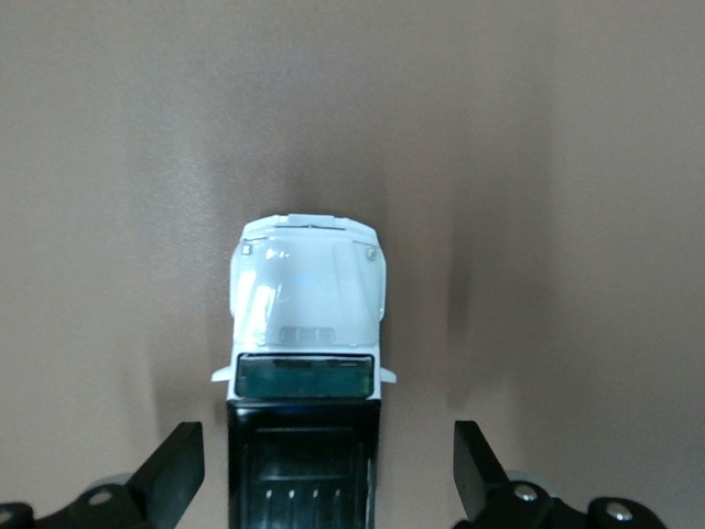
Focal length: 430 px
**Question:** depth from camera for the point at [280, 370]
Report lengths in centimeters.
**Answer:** ~13.2 cm

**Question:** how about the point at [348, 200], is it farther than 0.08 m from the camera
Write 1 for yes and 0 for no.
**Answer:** 1

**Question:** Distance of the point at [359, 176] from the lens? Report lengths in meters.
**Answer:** ~0.161 m

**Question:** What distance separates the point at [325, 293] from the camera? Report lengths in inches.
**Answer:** ~5.6 in

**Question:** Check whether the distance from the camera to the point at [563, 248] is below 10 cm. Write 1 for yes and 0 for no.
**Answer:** 0

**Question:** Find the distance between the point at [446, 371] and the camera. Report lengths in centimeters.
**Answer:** ~17.4 cm

